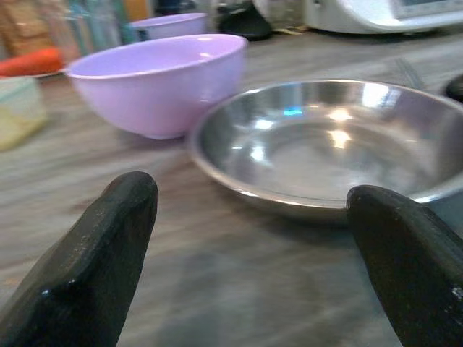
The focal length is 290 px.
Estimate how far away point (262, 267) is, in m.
0.125
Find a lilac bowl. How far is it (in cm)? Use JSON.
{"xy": [152, 88], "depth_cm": 18.0}
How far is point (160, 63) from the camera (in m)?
0.285
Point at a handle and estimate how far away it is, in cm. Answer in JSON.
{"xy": [73, 300], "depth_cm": 5.4}
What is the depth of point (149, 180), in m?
0.092
